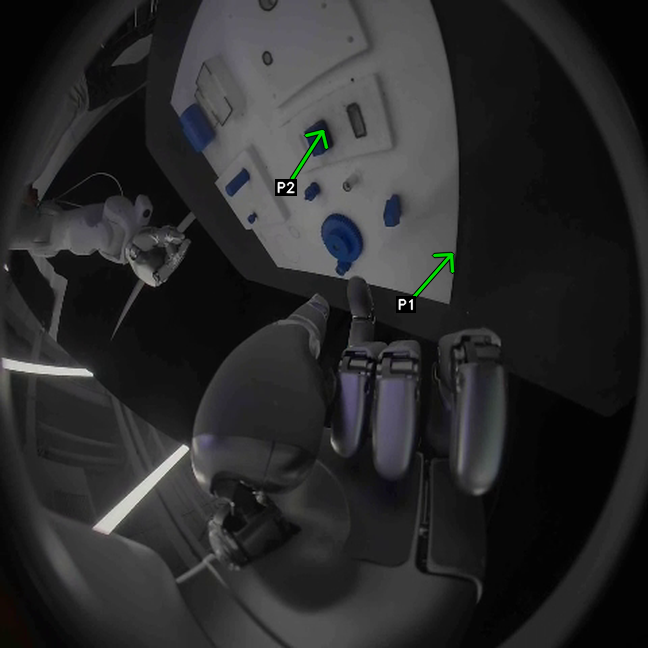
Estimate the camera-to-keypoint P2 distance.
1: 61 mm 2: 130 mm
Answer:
2
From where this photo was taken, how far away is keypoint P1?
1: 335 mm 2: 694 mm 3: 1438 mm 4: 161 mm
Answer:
4
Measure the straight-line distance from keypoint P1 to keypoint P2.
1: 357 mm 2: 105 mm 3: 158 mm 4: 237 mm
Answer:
3
